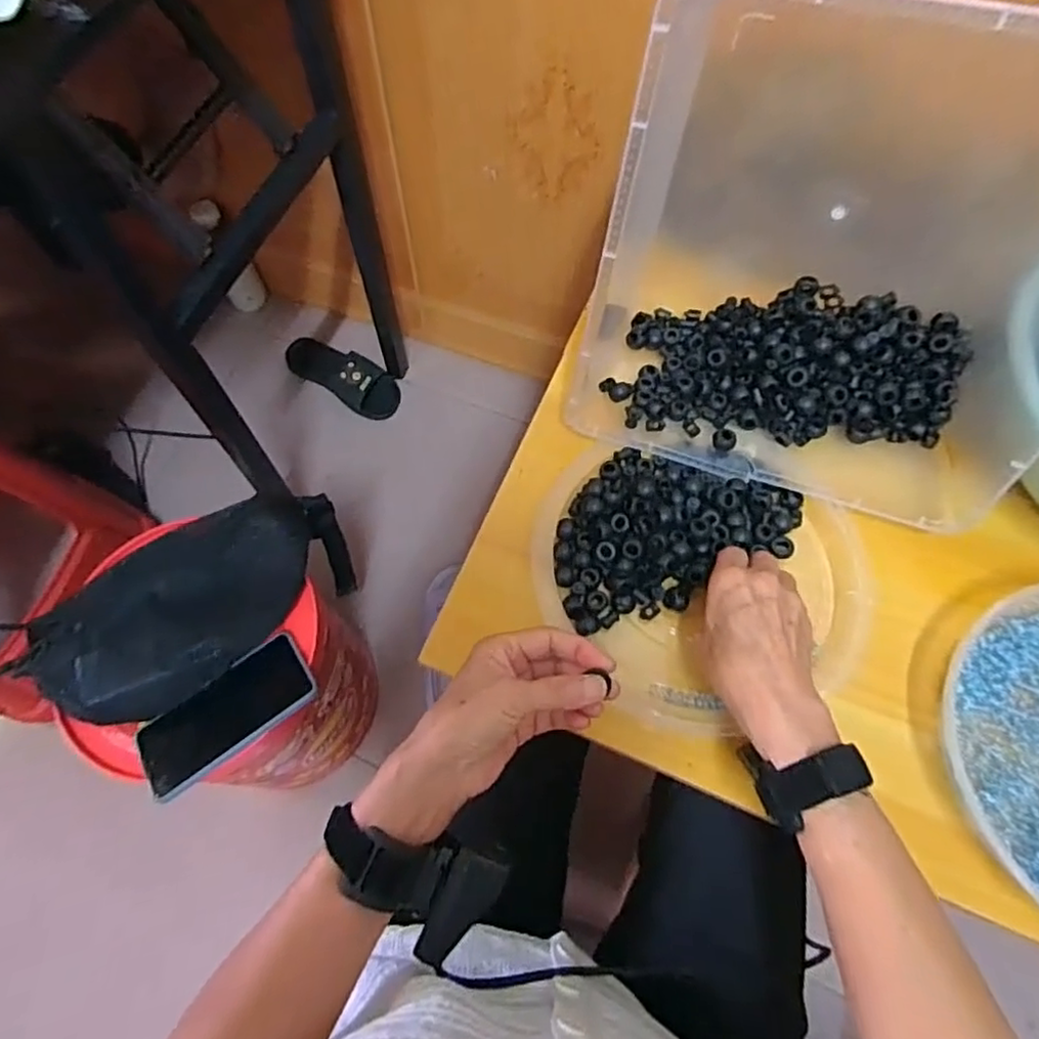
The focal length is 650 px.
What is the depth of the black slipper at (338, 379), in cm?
117.9
